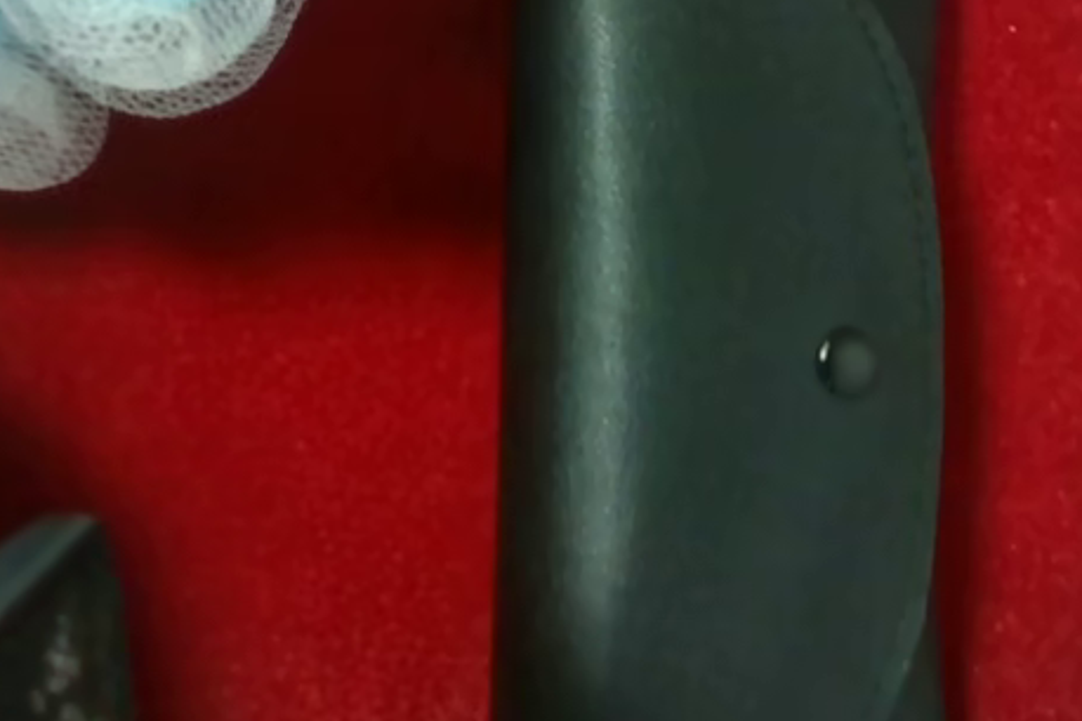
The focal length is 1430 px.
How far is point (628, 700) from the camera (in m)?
0.196
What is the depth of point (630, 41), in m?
0.204
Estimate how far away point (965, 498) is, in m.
0.241
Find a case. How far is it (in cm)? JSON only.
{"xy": [720, 356], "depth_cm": 20.2}
